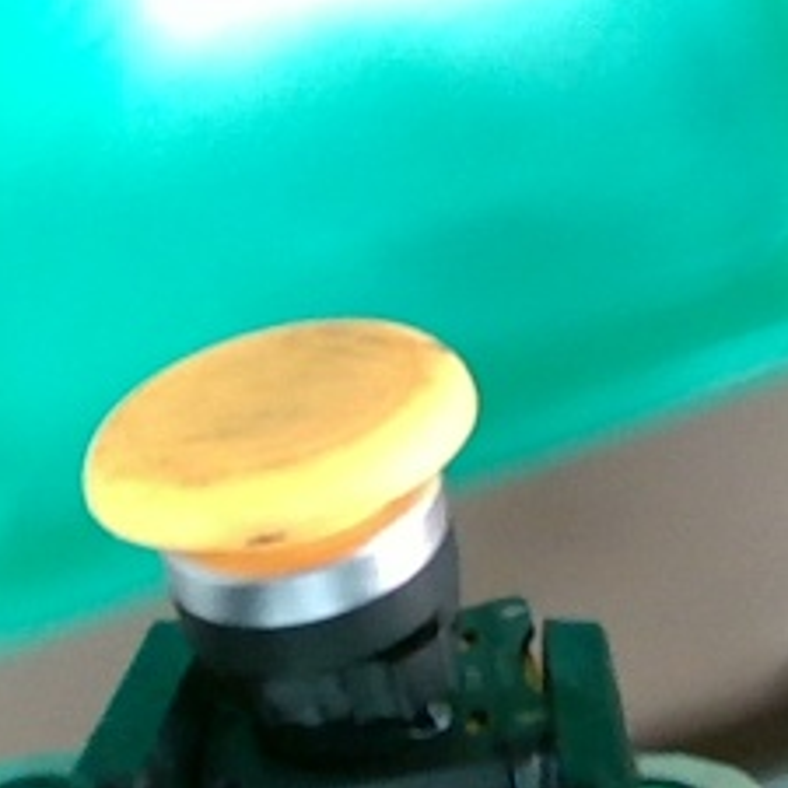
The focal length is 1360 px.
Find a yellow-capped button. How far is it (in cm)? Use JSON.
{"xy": [281, 443], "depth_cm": 13.5}
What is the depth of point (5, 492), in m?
0.321
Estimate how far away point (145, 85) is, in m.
0.308
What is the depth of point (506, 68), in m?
0.308
